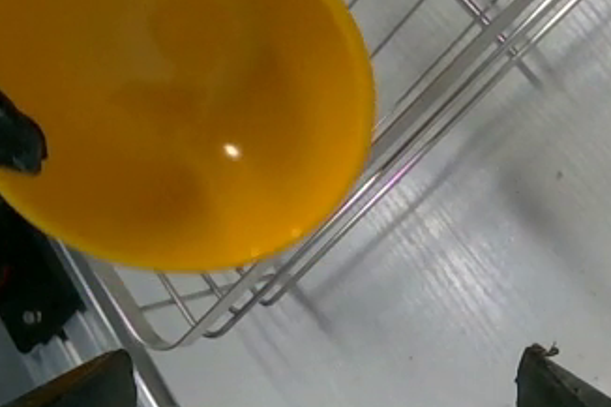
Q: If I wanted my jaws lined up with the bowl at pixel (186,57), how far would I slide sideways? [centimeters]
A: left by 4.0
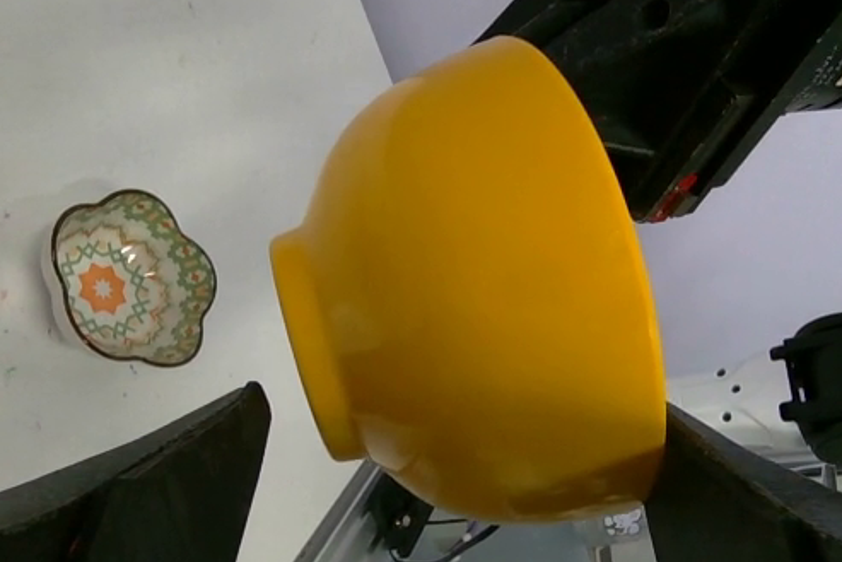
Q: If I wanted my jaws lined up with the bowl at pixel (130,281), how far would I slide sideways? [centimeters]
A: left by 19.8
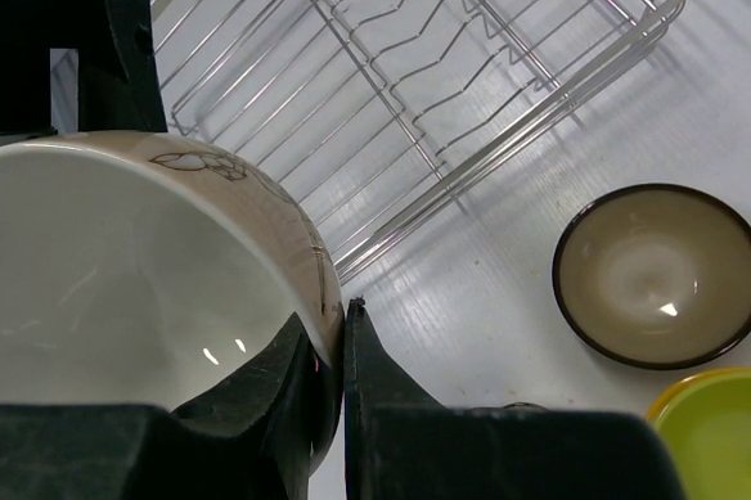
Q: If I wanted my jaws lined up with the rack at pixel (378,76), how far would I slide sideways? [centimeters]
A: right by 2.9
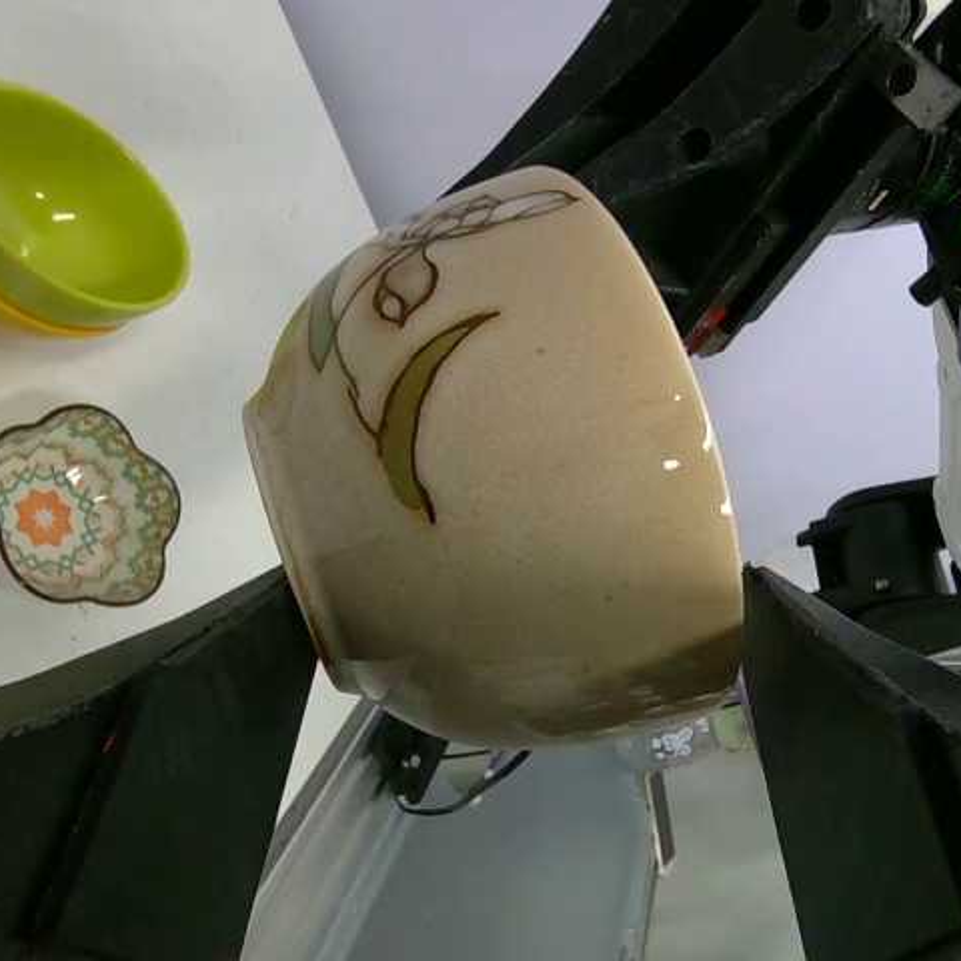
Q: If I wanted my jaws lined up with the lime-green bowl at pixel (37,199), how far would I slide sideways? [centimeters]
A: left by 25.0
